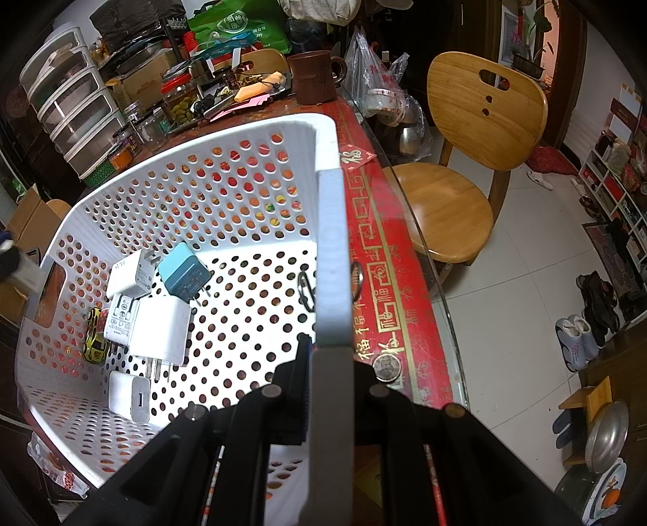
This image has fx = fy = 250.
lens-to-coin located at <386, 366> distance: 0.172 meters
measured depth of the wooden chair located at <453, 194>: 0.724 meters
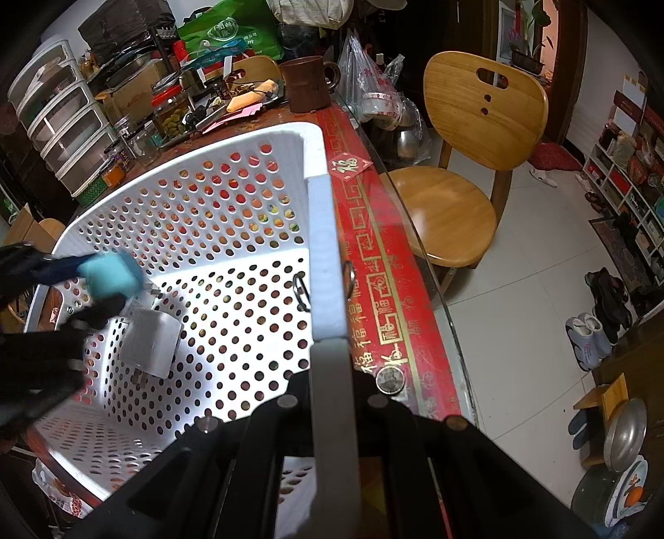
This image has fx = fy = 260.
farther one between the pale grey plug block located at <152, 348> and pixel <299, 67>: Pixel <299, 67>
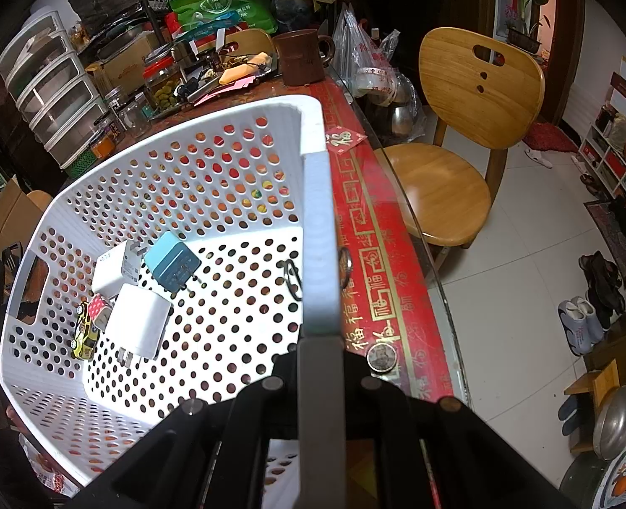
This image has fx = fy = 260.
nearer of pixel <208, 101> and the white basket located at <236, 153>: The white basket located at <236, 153>
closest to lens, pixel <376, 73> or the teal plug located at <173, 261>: The teal plug located at <173, 261>
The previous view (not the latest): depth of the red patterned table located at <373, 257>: 0.231 meters
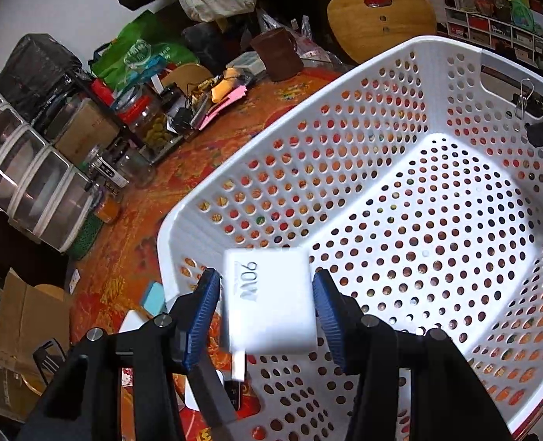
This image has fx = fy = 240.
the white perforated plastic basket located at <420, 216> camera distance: 0.192 meters
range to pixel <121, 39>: 0.640 meters
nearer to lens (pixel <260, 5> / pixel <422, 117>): Pixel <422, 117>
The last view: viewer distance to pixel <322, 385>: 0.158 meters
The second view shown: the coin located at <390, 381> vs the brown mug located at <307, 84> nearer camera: The coin
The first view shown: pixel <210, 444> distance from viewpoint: 0.063 meters
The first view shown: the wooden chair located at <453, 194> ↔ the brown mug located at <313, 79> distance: 0.585 meters
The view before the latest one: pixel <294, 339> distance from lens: 0.180 meters
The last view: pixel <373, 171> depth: 0.226 meters
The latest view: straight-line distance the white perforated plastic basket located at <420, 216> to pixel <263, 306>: 0.172 meters
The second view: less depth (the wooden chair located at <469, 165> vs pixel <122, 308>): Pixel <122, 308>
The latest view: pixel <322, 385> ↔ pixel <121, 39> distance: 1.211 meters
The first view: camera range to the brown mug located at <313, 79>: 0.385 meters
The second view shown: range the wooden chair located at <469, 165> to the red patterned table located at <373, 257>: 1.564 meters
